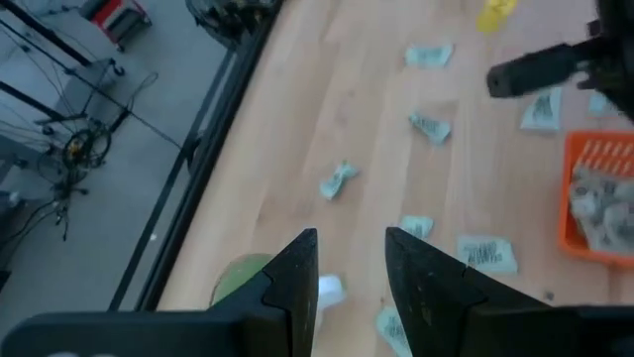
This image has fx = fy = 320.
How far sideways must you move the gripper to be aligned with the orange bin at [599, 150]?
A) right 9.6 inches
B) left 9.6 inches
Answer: A
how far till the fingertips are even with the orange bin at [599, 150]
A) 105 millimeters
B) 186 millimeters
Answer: B
